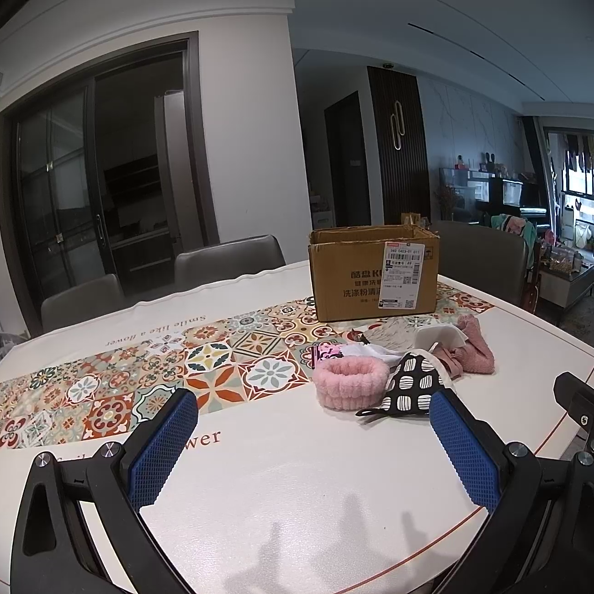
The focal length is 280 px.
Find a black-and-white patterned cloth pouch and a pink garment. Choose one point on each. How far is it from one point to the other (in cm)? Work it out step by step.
Black-and-white patterned cloth pouch: pixel (419, 376), depth: about 30.1 cm
Pink garment: pixel (348, 382), depth: about 30.0 cm
Difference across the image: about 8.4 cm
Depth difference = 30.1 - 30.0 = 0.1 cm
Distance = sqrt(difference across the image^2 + depth difference^2) = sqrt(8.4^2 + 0.1^2) = 8.4 cm
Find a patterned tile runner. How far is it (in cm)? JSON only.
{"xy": [251, 355], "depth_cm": 45.8}
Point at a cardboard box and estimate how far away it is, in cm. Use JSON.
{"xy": [348, 256], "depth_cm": 47.2}
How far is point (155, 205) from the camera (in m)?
3.099
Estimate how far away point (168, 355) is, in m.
0.480
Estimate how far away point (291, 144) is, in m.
1.504
